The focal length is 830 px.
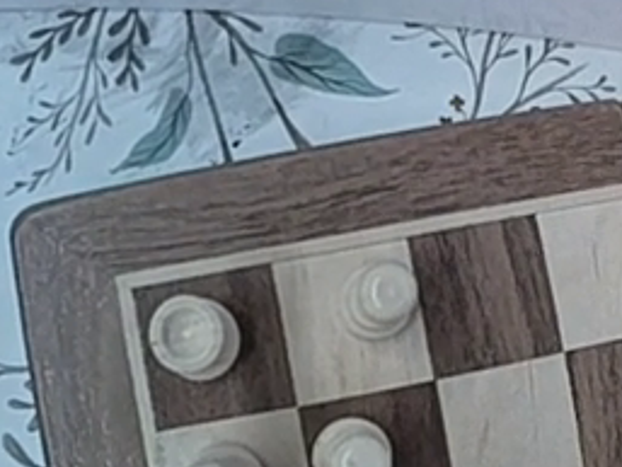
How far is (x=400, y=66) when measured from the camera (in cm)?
20.9

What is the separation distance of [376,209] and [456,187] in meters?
0.02

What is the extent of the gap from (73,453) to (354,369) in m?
0.06

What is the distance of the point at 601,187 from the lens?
0.18 metres

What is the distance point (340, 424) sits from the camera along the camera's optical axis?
0.534 feet

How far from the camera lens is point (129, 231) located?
173 millimetres

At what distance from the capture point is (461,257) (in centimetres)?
17.6

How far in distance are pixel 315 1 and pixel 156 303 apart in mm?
84

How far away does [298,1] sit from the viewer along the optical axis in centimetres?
20.1

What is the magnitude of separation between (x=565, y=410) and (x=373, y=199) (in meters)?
0.06

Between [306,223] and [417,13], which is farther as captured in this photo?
[417,13]

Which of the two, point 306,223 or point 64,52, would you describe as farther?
point 64,52

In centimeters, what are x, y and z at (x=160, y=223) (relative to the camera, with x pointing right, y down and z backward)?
(-3.2, -0.2, -17.4)

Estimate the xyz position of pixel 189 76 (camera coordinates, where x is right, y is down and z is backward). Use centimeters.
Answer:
(-3.0, -4.0, -20.6)

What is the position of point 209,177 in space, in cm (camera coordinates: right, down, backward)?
(-2.2, -1.2, -17.6)

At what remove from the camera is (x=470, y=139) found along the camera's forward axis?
0.18 m

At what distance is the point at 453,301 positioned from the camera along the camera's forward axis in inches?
6.86

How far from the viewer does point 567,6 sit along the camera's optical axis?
191mm

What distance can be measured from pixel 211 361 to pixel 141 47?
96 mm

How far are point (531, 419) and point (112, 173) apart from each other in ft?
0.38
